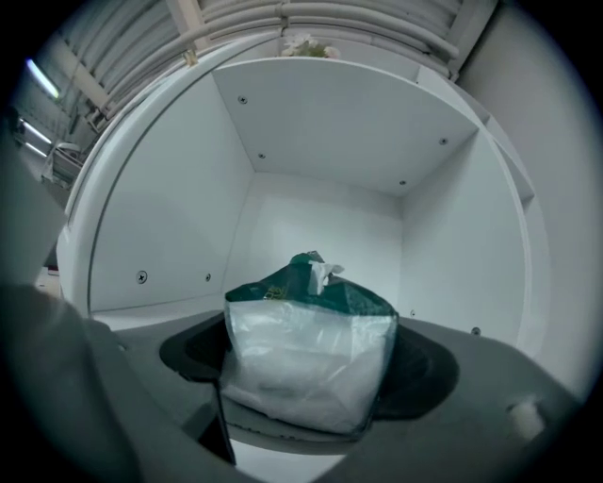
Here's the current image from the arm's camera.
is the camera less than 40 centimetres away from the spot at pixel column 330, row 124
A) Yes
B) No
A
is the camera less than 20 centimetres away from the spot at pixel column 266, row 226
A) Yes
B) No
B
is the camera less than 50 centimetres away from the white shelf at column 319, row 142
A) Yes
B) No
A
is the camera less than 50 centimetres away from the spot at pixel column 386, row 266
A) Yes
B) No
A
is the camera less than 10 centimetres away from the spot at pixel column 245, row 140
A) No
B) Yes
A
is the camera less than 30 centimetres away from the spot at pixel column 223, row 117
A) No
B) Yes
B
